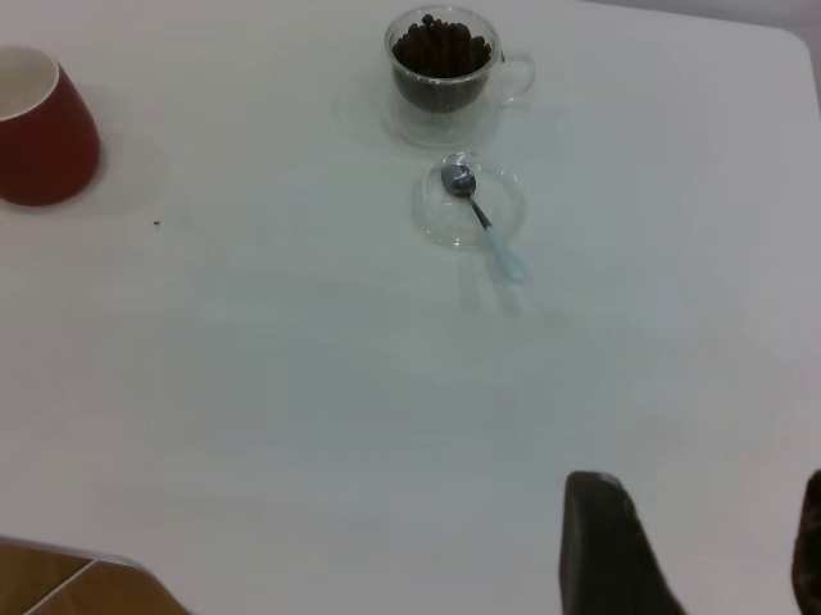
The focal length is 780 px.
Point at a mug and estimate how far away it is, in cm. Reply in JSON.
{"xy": [431, 112], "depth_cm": 58.5}
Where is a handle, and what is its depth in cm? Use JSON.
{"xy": [515, 268], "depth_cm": 55.9}
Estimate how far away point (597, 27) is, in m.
0.693
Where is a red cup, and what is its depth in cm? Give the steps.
Location: (49, 140)
Edges: (50, 55), (50, 204)
Span in the image = 204 - 55 = 149 px
True span ≈ 10.4 cm
Depth = focal length × true span / span in the image = 780 × 10.4 / 149 = 54.4 cm
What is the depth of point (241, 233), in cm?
56.6
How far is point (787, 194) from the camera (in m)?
0.602
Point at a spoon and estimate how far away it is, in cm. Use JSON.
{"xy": [457, 176], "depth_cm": 59.5}
